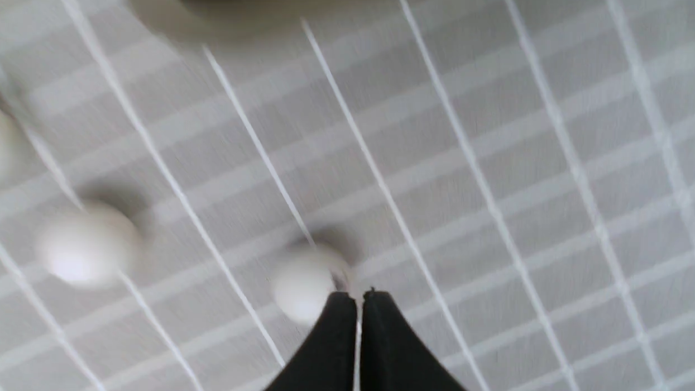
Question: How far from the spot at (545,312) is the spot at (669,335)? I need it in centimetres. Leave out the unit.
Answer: 7.7

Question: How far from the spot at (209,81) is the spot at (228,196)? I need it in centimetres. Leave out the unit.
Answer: 5.7

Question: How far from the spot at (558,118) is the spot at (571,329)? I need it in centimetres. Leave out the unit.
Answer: 12.0

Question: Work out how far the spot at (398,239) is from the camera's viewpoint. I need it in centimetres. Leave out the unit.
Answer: 26.4

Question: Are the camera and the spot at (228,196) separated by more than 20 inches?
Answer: No

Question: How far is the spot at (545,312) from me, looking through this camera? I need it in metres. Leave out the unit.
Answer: 0.281

